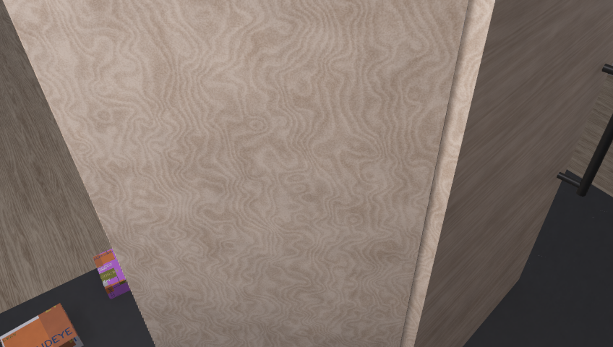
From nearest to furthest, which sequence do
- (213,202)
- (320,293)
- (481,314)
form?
(213,202) < (320,293) < (481,314)

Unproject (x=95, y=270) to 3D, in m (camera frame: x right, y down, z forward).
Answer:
(-0.336, 0.154, 0.795)

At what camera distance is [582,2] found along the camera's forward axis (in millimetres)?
350

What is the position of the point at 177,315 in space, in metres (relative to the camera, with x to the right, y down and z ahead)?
(-0.127, 0.140, 0.494)

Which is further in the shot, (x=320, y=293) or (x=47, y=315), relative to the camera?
(x=47, y=315)

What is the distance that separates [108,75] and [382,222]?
0.700 feet

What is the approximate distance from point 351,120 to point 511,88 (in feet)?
0.360

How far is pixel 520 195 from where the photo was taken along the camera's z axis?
1.628 feet

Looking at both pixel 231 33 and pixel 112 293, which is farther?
pixel 112 293

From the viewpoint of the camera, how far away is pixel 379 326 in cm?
46.8

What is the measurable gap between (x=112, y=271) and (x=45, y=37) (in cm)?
53.3

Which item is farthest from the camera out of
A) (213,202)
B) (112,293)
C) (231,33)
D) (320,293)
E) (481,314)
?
(112,293)

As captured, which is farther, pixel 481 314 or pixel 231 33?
pixel 481 314

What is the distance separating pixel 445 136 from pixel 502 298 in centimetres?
49.9

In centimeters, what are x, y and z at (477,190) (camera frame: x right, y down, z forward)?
(13.1, 1.3, 38.3)

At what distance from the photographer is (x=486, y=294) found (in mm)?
622

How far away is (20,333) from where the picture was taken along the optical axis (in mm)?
684

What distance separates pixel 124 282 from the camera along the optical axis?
0.749 m

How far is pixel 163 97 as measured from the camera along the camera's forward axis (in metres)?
0.318

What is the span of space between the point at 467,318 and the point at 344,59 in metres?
0.437

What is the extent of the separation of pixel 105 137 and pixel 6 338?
494 mm

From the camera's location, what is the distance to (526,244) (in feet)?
2.170

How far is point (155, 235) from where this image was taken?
41.3 cm
